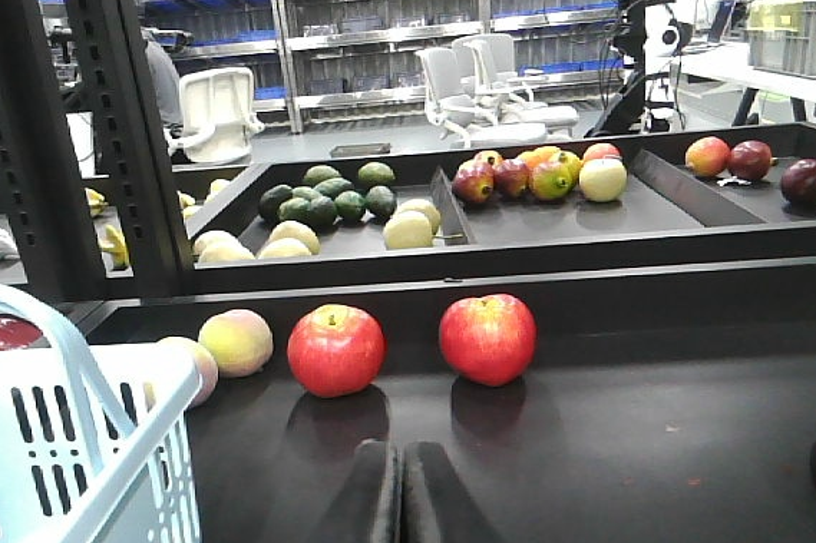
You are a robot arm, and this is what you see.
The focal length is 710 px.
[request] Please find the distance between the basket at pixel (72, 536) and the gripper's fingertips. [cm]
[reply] Something like 26.0 centimetres.
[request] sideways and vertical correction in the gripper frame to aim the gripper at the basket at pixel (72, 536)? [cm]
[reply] It's 14.5 centimetres to the left and 13.8 centimetres down.
